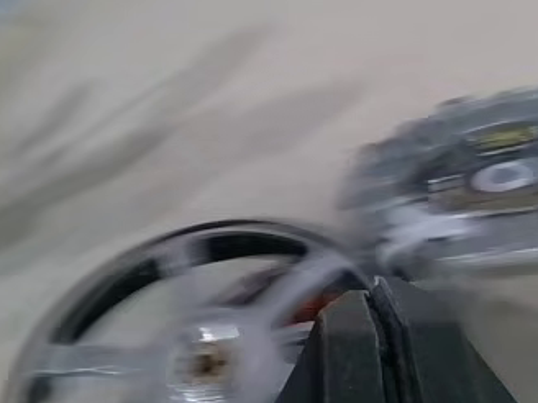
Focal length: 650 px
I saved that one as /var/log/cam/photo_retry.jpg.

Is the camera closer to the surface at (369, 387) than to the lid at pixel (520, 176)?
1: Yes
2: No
1
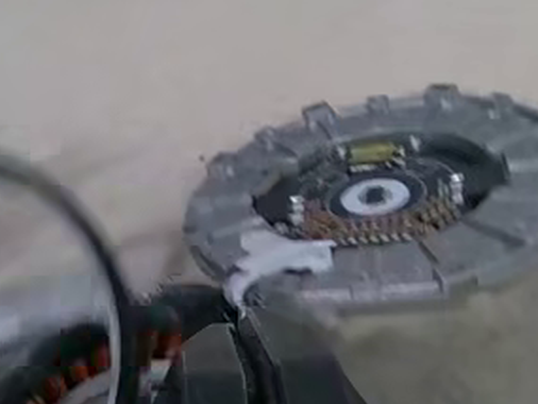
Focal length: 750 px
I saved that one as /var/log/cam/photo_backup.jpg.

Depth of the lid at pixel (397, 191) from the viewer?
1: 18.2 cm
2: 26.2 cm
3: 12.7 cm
1
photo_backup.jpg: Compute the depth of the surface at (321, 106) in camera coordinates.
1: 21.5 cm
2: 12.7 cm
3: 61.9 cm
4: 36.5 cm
1
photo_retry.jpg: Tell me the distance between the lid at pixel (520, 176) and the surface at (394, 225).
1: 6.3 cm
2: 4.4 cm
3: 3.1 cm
2
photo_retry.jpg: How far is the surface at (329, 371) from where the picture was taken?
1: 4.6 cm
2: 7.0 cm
2
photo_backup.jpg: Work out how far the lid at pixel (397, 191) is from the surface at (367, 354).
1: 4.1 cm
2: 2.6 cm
1
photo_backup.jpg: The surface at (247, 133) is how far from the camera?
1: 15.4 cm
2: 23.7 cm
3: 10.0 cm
2
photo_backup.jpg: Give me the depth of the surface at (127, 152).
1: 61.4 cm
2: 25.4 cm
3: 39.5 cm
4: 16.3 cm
2
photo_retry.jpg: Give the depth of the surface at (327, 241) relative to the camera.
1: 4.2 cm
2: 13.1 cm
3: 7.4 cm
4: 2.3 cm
2
